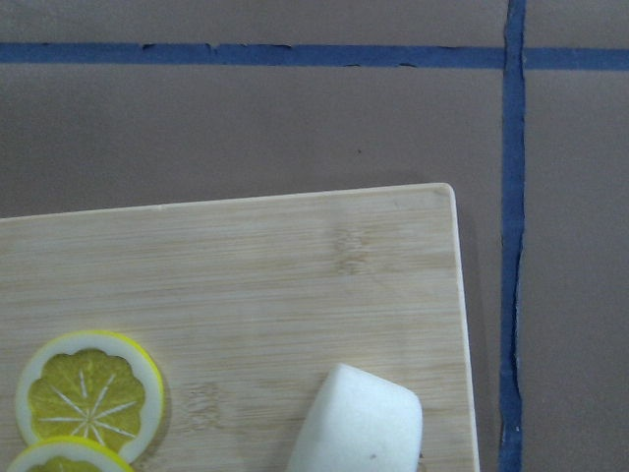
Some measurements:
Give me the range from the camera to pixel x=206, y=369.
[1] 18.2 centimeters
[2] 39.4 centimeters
1
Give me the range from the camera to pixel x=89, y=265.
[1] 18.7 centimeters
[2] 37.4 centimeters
1
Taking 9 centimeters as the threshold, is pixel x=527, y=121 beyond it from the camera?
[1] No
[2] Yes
2
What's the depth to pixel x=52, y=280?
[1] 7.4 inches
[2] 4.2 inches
1
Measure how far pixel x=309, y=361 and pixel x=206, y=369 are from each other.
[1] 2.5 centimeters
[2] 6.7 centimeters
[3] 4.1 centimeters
3
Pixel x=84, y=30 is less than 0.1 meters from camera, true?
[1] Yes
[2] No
2
